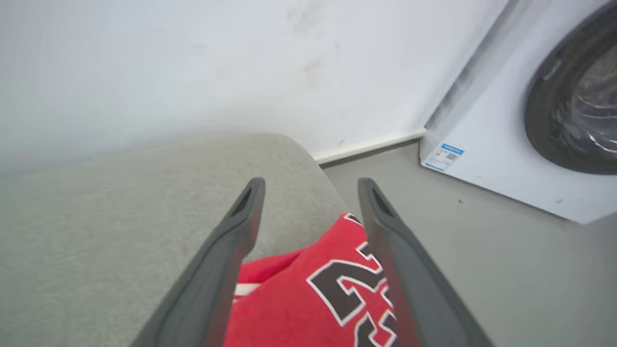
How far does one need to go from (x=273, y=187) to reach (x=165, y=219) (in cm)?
11.6

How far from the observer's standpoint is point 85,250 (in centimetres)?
19.7

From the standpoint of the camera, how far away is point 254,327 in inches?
7.31

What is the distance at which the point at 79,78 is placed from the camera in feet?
1.04

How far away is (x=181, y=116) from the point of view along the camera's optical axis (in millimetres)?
428

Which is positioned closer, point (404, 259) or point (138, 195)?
point (404, 259)

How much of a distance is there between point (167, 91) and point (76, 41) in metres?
0.12

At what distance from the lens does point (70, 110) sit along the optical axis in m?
0.34

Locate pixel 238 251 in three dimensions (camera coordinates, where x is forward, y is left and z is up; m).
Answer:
(0.077, 0.022, -0.026)

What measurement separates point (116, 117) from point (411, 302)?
47.6 centimetres

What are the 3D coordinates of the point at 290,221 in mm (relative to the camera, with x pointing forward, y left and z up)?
(259, 18, -55)

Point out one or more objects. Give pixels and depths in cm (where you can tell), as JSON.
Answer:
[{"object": "garment", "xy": [289, 313]}, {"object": "white wall", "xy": [192, 63], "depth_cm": 37.2}, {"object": "dark round door", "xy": [530, 120]}, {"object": "grey floor", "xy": [482, 265]}]

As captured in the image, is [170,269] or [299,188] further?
[299,188]

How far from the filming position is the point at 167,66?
36.2 centimetres

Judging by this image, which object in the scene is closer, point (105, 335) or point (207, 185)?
point (105, 335)

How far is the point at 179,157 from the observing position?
28.4 centimetres

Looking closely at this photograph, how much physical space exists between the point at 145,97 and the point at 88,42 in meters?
0.10

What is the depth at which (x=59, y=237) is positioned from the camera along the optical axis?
0.20 m
